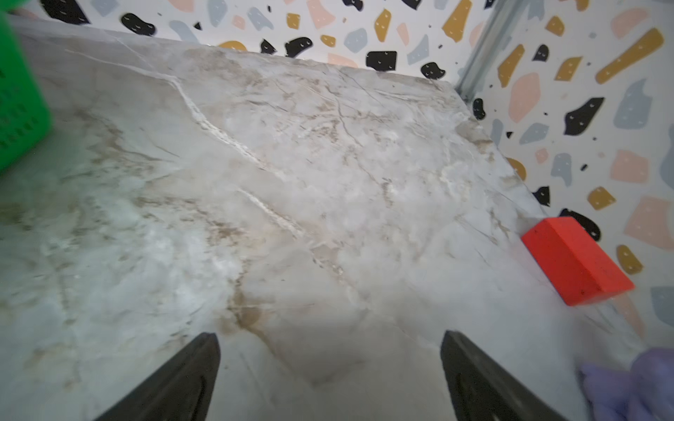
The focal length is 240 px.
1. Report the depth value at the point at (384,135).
Around 28.1 centimetres.
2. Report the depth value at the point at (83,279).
Around 13.9 centimetres.
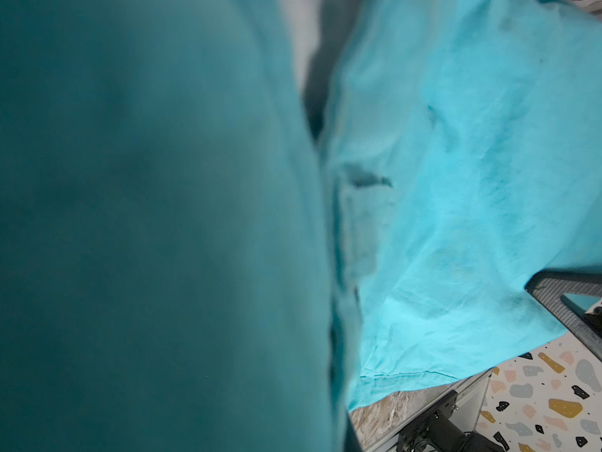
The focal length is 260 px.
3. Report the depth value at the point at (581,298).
Around 14.9 centimetres.
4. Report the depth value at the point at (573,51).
Around 9.8 centimetres.
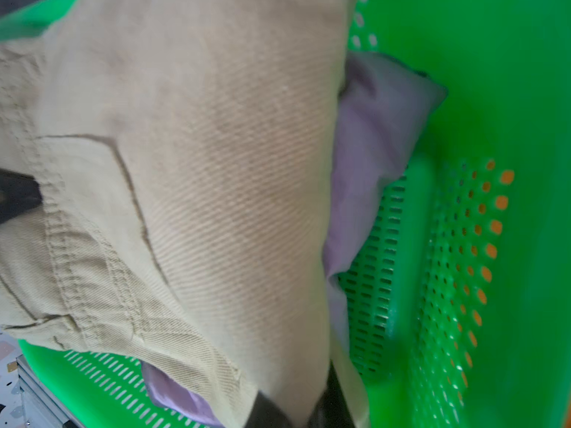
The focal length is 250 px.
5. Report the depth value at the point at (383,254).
Around 16.3 centimetres.
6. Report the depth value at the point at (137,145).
Around 6.8 centimetres.
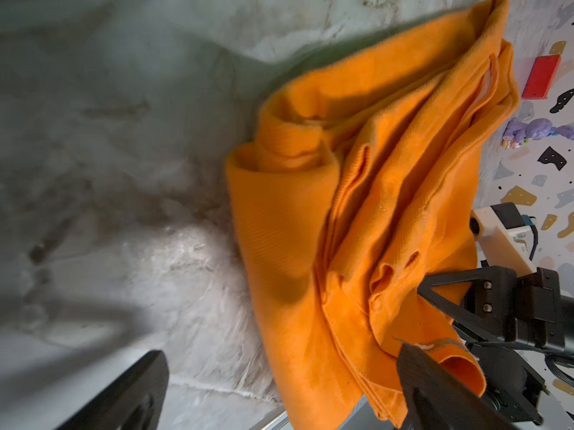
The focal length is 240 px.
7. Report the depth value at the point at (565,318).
Around 21.3 centimetres.
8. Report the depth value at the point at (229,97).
Around 9.4 centimetres.
